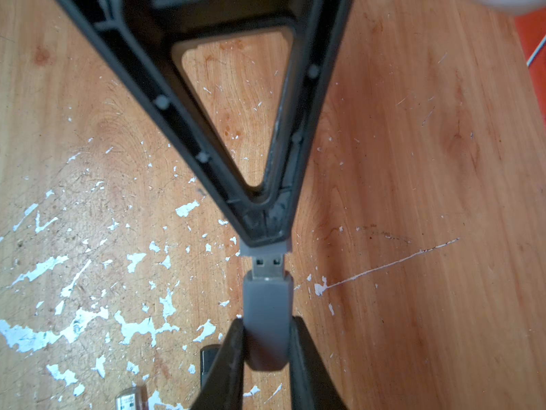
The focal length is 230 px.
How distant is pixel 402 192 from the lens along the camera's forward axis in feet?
0.848

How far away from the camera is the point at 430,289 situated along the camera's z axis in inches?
9.77

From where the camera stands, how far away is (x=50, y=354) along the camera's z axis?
167 millimetres

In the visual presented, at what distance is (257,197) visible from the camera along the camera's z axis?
70 millimetres

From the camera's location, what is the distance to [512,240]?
28.4 centimetres

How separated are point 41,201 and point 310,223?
22.8cm

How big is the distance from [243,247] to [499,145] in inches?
15.26

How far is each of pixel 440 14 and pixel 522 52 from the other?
0.144m

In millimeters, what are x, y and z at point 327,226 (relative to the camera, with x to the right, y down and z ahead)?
(55, 19, 232)

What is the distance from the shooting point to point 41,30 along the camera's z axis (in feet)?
0.646

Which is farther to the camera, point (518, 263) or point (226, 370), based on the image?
point (518, 263)

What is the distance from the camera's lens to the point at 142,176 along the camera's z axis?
0.653 feet

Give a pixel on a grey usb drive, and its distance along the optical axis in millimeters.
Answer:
(267, 312), 86 millimeters

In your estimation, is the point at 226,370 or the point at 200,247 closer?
the point at 226,370

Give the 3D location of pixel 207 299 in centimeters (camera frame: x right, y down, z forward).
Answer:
(-5.6, 7.5, 19.7)

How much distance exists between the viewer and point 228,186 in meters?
0.066

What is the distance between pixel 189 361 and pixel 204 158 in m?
0.188

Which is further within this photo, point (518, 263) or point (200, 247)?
point (518, 263)
